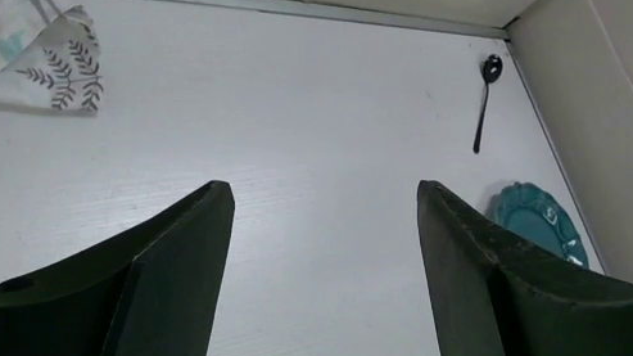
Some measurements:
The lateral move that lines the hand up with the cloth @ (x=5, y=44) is 285 mm to the left.
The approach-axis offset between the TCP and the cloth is 252 mm.
